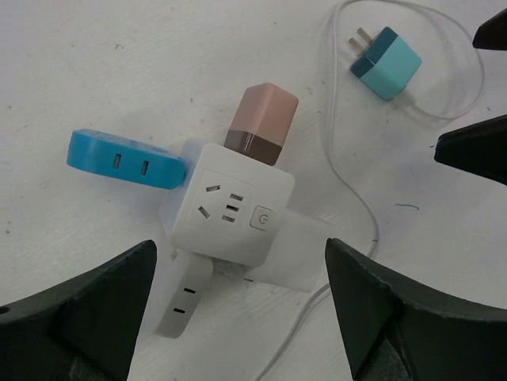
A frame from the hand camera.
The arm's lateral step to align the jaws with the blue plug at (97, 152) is 6.6 centimetres left.
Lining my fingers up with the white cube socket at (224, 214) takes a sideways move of 1.0 centimetres left.
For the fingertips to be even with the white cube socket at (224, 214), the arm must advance 2.3 centimetres.
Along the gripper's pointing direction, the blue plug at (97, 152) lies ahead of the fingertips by 2.8 centimetres.
